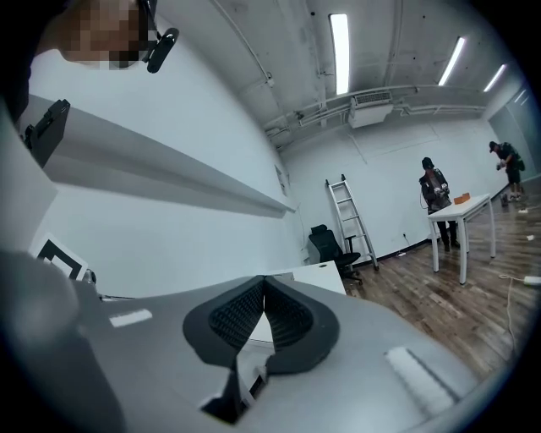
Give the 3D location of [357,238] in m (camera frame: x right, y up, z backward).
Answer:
(1.790, -0.513, -2.275)

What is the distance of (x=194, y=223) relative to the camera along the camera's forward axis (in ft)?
2.03

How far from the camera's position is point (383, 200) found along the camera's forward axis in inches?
83.80

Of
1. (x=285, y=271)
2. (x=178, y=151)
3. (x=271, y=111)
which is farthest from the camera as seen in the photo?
(x=271, y=111)

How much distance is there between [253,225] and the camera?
1199mm

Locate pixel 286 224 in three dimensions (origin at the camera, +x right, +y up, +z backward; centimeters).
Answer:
(30.0, -18.2, -213.5)

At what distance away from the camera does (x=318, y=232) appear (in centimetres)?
244.2

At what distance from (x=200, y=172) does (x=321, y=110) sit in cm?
282.9

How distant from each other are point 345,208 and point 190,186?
2700mm

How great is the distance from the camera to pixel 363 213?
7.483 ft

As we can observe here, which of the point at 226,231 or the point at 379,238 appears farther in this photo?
the point at 379,238

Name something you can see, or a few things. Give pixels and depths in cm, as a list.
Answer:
- office chair [330, 245]: 225.0 cm
- ladder [348, 221]: 238.2 cm

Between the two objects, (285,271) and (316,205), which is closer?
(285,271)

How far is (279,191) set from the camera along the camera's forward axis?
71.62 inches

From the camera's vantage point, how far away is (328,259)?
6.877ft

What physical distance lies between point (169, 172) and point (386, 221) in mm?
3318

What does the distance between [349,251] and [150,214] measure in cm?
274.3

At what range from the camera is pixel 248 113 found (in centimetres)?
161.8
